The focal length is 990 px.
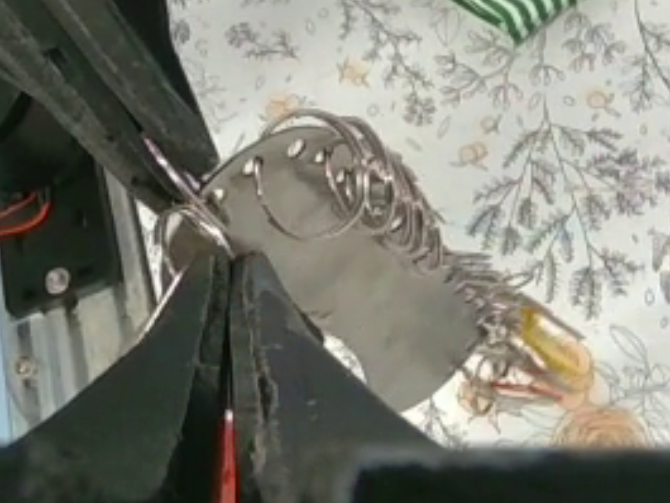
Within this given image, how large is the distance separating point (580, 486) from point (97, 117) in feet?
0.41

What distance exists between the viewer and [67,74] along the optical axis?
0.15 metres

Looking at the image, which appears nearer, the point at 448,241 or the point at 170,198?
the point at 170,198

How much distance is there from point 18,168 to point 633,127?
1.084ft

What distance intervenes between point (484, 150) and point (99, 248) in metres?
0.21

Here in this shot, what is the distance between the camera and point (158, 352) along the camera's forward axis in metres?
0.10

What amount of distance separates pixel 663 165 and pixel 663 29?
79 mm

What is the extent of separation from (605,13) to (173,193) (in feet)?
1.40

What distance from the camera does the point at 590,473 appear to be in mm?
36

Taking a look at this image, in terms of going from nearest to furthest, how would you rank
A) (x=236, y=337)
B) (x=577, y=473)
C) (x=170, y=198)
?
(x=577, y=473), (x=236, y=337), (x=170, y=198)

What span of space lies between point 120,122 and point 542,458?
12.4cm

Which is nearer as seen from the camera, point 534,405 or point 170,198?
point 170,198

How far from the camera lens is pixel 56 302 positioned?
0.55m

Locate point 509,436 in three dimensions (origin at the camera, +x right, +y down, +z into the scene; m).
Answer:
(0.076, 0.080, 0.456)

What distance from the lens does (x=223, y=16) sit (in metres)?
0.60

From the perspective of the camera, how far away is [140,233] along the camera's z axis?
552mm

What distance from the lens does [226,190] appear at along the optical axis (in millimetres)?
160

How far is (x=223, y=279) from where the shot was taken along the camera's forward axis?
130mm

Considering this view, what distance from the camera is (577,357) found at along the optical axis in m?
0.46

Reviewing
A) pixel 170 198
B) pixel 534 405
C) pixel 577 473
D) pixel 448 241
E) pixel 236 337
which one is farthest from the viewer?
pixel 448 241

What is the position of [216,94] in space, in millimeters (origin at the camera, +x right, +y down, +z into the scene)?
(-71, -93, 578)

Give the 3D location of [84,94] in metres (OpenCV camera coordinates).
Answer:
(-0.038, -0.024, 0.147)

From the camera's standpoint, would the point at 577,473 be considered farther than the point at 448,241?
No
